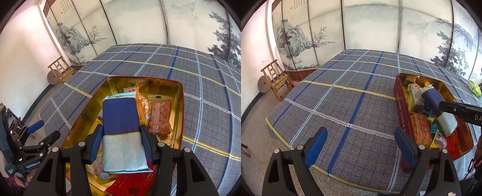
Prompt: From this vantage point, how far off is the blue snack pack located at column 121, row 128, in inches? Round it.
Response: ~4 inches

Prompt: Taking 2 inches as the threshold, is the gold tin located at column 181, row 108 beyond it from the camera?
Response: Yes

Prompt: The point at column 81, row 60 — depth, in inches? Round it.
Response: ~56 inches

Prompt: How far does the point at column 75, row 122 lie from the point of view of this shot, in inches? Round it.
Response: ~6 inches

Prompt: Estimate how far from the lens the point at column 77, row 69 is. Give it in inches. Round it.
Response: ~69 inches

Prompt: Report the depth value at the point at column 91, row 178. Give it in inches. Round it.
Response: ~5 inches

Prompt: how far away is the point at column 55, row 36 from the camera in this shot
Give it in inches. Round it.
Response: ~45 inches

